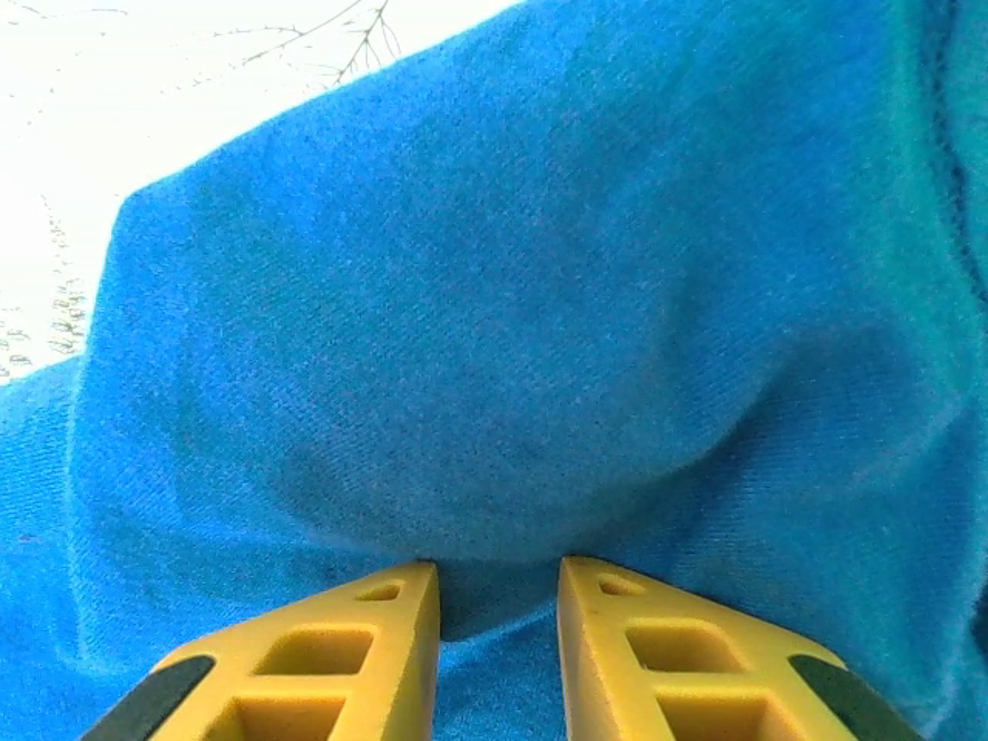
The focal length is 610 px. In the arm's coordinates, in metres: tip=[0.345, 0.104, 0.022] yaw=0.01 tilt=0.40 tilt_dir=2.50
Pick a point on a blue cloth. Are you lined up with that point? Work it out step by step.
Blue cloth: pixel (612, 278)
Spot straight below the gripper: (499, 591)
Error right in the image ~ 0.015 m
Error up in the image ~ 0.049 m
Image right, in the arm's axes = (cos(yaw), sin(yaw)) = (cos(0.01), sin(0.01)) = (1.000, 0.010)
Image up, in the arm's axes = (-sin(yaw), cos(yaw)) = (-0.010, 1.000)
Move = error right * image right + error up * image up = 0.015 * (1.000, 0.010) + 0.049 * (-0.010, 1.000) = (0.015, 0.049) m
Goal = tip + move = (0.345, 0.104) + (0.015, 0.049) = (0.360, 0.153) m
Length of the move = sqrt(0.015**2 + 0.049**2) = 0.051 m
Lined up (within 0.02 m)? 0.051 >= 0.02, so no
